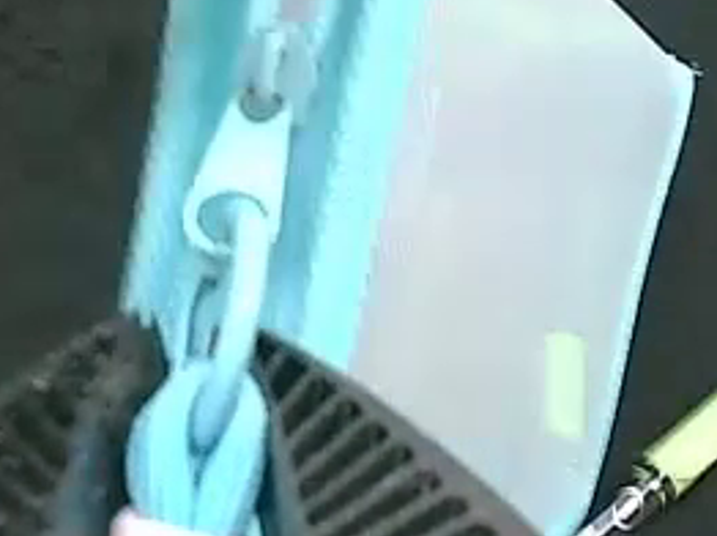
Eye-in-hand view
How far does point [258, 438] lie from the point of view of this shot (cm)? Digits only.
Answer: 11.9
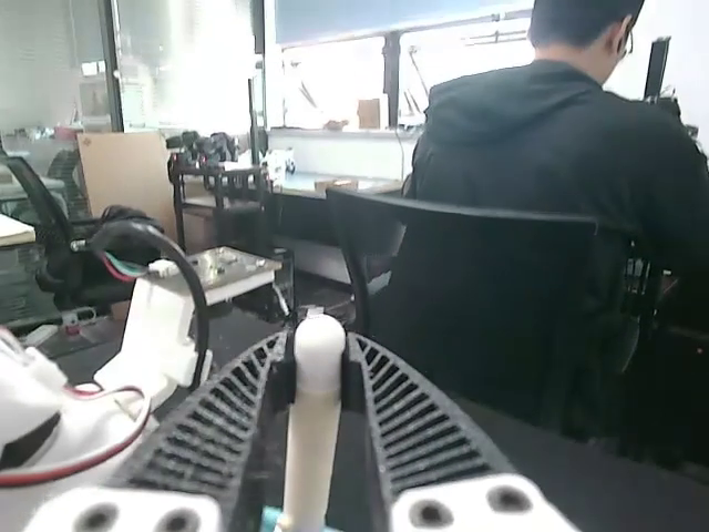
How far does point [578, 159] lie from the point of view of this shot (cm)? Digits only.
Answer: 60.4
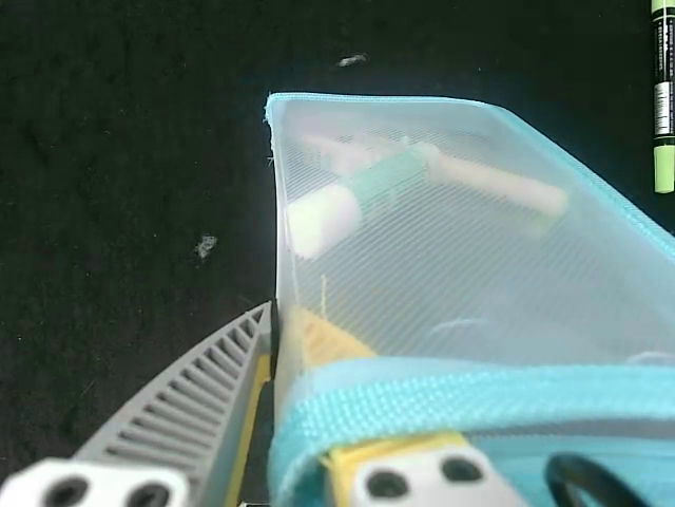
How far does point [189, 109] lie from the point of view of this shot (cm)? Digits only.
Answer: 26.8
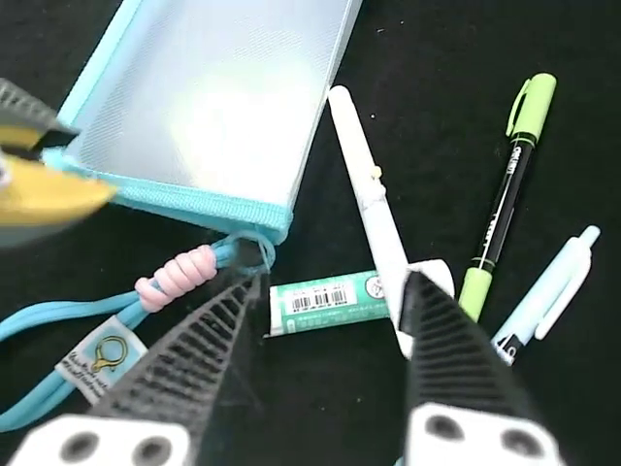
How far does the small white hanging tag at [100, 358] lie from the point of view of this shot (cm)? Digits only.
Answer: 17.6
